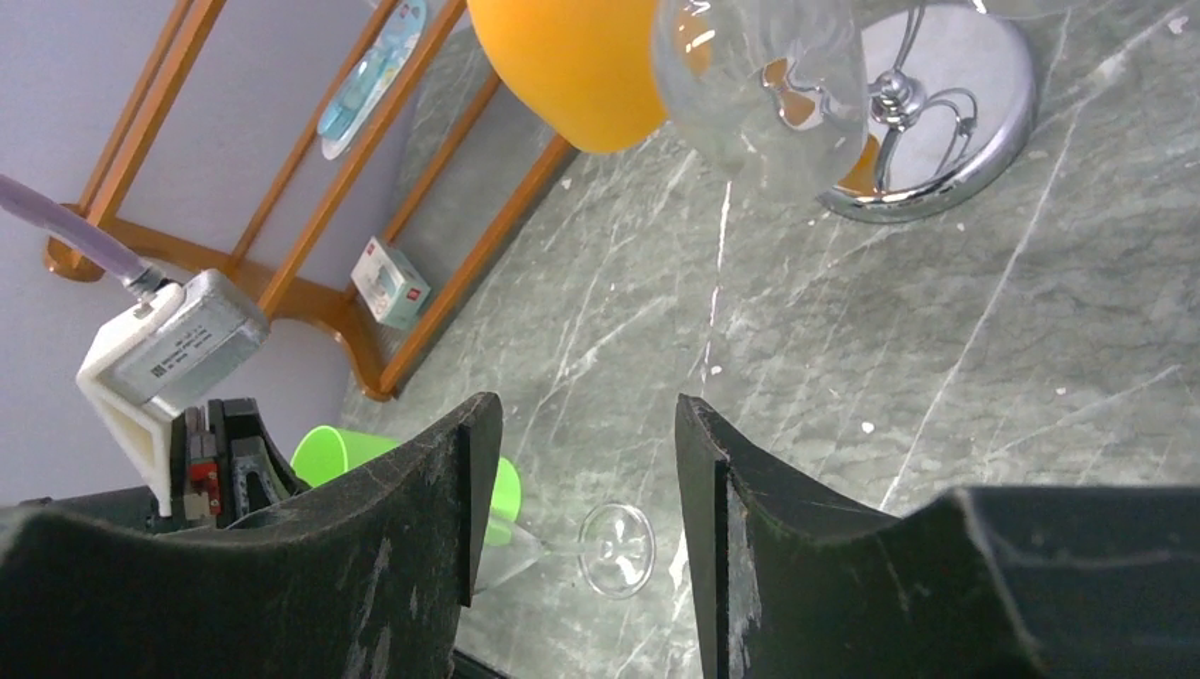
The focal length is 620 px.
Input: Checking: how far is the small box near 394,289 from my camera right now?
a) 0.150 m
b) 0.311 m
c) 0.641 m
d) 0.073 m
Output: c)
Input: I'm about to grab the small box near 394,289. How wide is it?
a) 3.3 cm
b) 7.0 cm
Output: b)
